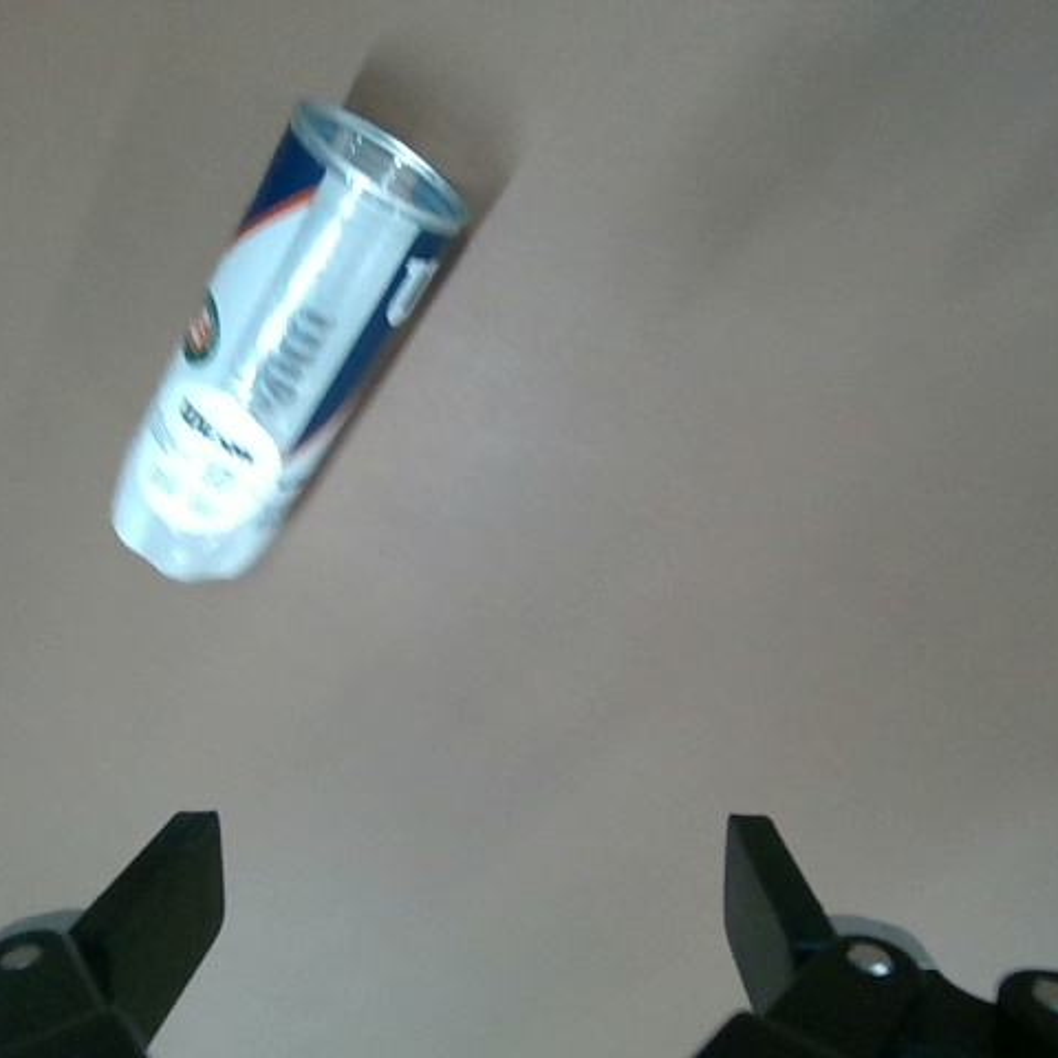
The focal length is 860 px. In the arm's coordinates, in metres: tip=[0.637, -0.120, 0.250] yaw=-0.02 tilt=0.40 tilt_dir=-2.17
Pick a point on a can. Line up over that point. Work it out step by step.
Can: at (351, 221)
Spot straight below the gripper: (629, 450)
Offset right in the picture ~ -0.092 m
Offset up in the picture ~ 0.104 m
Picture right, in the arm's axes = (cos(yaw), sin(yaw)) = (cos(-0.02), sin(-0.02)) = (1.000, -0.020)
Picture up, in the arm's axes = (-sin(yaw), cos(yaw)) = (0.020, 1.000)
Move = offset right * picture right + offset up * picture up = -0.092 * (1.000, -0.020) + 0.104 * (0.020, 1.000) = (-0.090, 0.106) m
Target = tip + move = (0.637, -0.120) + (-0.090, 0.106) = (0.547, -0.014) m
Length of the move = sqrt((-0.090)**2 + 0.106**2) = 0.139 m
Lined up before the move (within 0.02 m)? 0.139 >= 0.02, so no
